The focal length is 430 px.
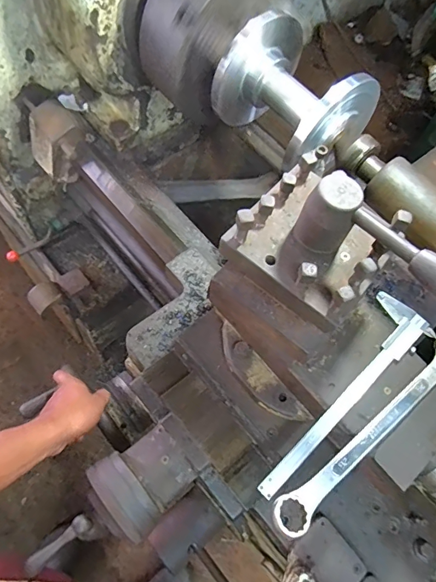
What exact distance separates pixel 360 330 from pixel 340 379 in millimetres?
70

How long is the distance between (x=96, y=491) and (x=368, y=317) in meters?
0.380

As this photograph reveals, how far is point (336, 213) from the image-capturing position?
371mm

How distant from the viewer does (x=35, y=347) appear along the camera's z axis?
4.928 feet

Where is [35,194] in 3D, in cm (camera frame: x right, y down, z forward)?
(-40.9, -21.7, 97.9)

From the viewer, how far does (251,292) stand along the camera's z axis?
0.481 metres

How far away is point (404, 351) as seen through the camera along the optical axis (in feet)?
1.659

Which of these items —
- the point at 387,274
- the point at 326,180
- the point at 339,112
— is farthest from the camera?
the point at 387,274

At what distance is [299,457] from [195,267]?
13.06 inches

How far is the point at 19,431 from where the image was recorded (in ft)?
1.635

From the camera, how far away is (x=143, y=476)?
511 millimetres

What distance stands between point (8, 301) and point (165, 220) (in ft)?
3.453

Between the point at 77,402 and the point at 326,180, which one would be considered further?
the point at 77,402

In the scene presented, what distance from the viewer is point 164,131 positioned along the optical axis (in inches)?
33.79

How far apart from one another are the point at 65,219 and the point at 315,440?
852 millimetres

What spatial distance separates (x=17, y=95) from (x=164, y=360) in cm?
56.7

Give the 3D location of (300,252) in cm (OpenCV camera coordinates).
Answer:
(8.2, -3.8, 42.2)

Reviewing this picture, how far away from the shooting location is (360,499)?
0.541 m

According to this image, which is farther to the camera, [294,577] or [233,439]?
[233,439]

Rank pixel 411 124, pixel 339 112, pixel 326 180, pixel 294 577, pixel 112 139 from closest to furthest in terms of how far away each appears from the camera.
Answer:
pixel 326 180 → pixel 294 577 → pixel 339 112 → pixel 112 139 → pixel 411 124

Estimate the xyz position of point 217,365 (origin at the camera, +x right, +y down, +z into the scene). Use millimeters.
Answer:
(-1, 95, 548)

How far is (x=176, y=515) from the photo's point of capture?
2.157 ft
